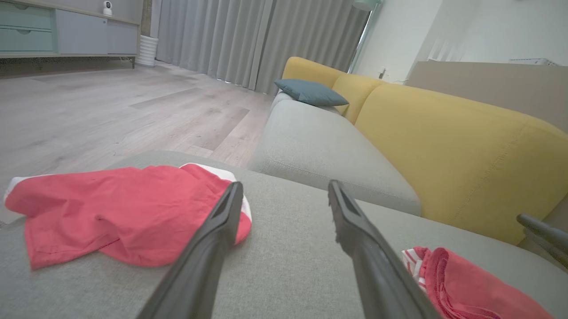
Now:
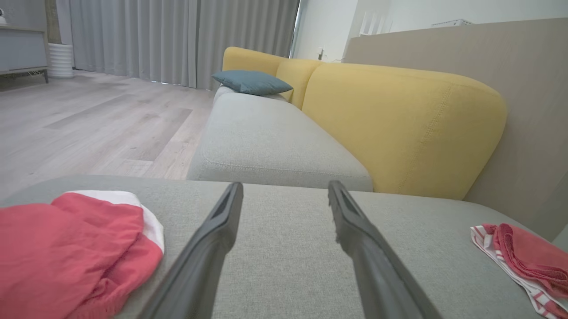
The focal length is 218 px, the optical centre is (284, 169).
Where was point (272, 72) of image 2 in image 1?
[329, 84]
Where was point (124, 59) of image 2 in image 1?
[197, 56]
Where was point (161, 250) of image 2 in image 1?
[250, 221]
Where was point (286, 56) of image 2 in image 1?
[345, 70]
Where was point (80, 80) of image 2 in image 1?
[159, 70]
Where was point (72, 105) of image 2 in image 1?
[152, 91]
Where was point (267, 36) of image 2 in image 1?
[330, 50]
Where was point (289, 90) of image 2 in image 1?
[345, 104]
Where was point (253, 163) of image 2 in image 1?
[310, 168]
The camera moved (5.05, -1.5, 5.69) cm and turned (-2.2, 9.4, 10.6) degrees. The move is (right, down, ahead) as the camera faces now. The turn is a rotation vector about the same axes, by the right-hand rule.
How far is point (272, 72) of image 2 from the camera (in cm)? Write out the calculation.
Match in image 1: (329, 84)
Lens distortion: small
With the camera's turn undone = (329, 84) rotated by (2.2, -9.4, -10.6) degrees = (276, 72)
Disparity in x = 276 − 272 = 4 px, too small to triangulate
Depth by eye ≈ 263.1 cm
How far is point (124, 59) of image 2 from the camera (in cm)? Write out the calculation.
Match in image 1: (197, 56)
Lens distortion: too large to triangulate
Depth by eye ≈ 301.7 cm
